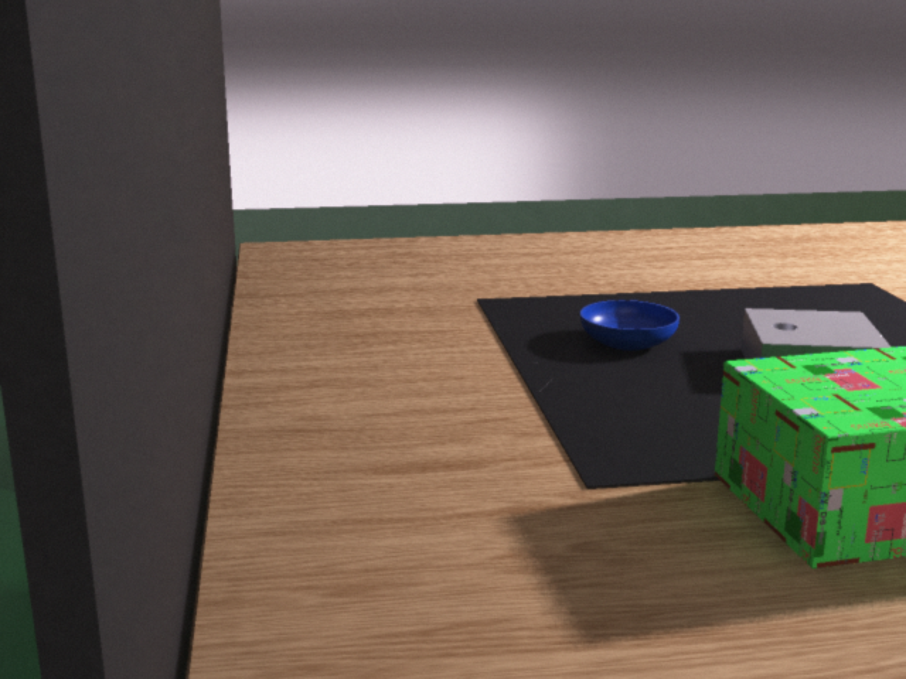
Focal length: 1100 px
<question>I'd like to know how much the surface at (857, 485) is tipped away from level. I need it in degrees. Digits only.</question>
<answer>90</answer>
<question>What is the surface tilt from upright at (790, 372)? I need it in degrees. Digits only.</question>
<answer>90</answer>
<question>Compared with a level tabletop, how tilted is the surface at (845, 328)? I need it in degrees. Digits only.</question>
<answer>0</answer>
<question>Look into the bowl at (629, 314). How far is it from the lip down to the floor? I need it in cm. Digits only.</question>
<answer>2.4</answer>
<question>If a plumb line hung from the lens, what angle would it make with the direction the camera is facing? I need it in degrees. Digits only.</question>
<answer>71</answer>
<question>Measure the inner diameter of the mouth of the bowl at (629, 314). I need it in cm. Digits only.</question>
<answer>8.6</answer>
